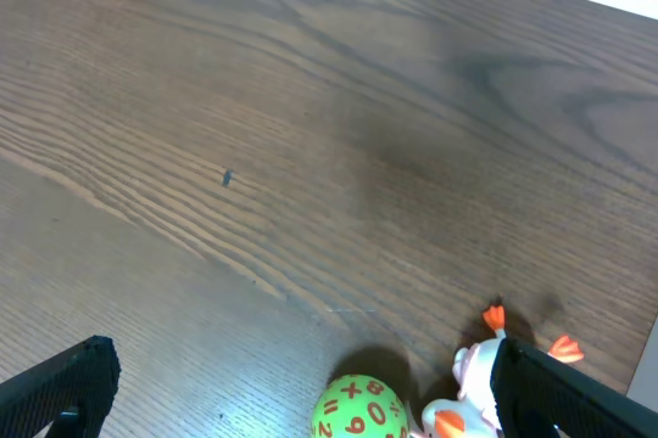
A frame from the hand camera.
Question: If the camera pans steadily, which direction, right or left, makes the white-and-pink bird toy drop out of view soonest?
Answer: Left.

Question: If you removed whichever of the white-and-pink bird toy or the green number ball is further left in the image, which would remain?
Answer: The white-and-pink bird toy.

Question: If the gripper moves right in the camera's view, relative to the green number ball is it heading toward it or away from it?
Answer: Toward it.

